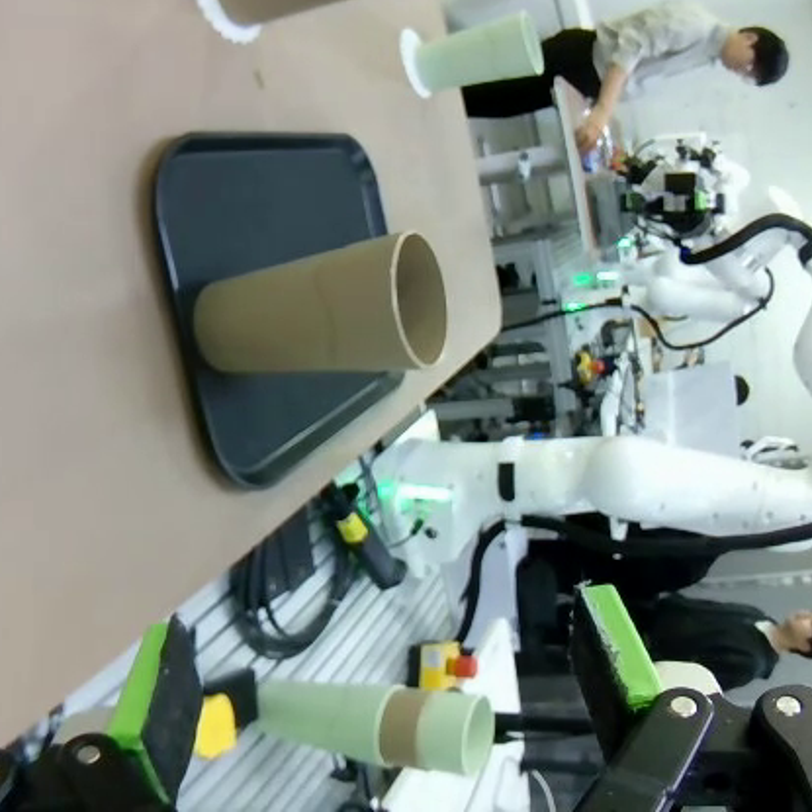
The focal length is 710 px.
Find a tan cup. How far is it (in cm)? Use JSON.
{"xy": [357, 308], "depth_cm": 40.6}
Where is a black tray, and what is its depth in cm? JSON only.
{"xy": [249, 204], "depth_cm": 55.1}
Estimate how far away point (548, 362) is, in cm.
249.8
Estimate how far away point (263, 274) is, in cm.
45.9
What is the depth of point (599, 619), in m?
0.11
